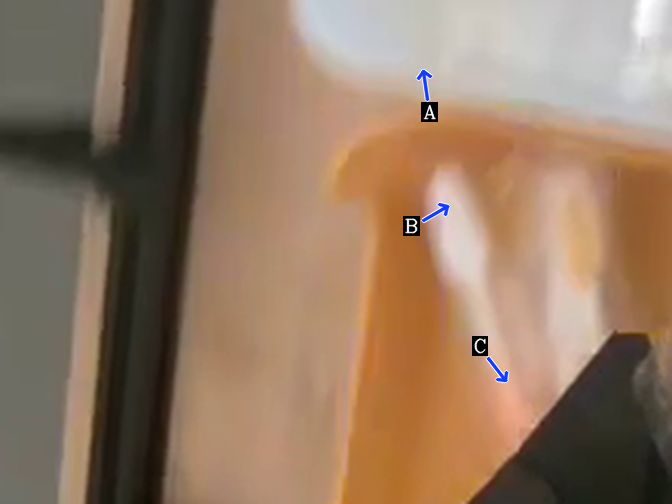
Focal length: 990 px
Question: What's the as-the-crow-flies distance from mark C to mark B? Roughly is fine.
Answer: about 52 millimeters

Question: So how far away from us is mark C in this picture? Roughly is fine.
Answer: about 278 millimeters

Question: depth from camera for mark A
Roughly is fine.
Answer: about 256 millimeters

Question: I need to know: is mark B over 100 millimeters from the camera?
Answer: yep

